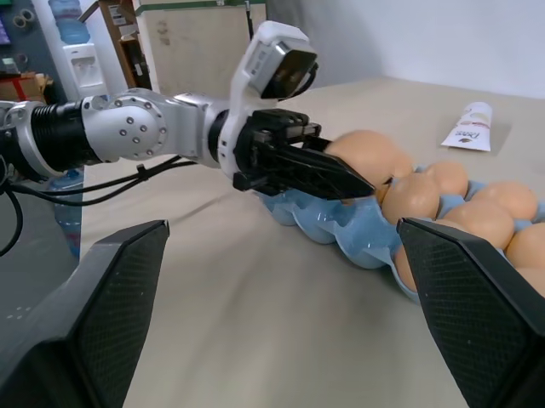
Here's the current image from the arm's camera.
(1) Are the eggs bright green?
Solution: No, the eggs are brown.
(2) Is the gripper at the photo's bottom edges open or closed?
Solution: It is open, with its two jaws spread apart.
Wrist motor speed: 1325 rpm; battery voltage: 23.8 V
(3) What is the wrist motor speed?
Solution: The wrist motor speed is 1325 rpm.
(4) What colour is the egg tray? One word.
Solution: Blue
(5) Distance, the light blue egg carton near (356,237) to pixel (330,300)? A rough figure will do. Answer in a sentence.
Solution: The straight-line distance between the light blue egg carton near (356,237) and pixel (330,300) is 6 cm.
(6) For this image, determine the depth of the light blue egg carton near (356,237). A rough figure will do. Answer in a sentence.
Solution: From the lens, the light blue egg carton near (356,237) is about 26 cm away.
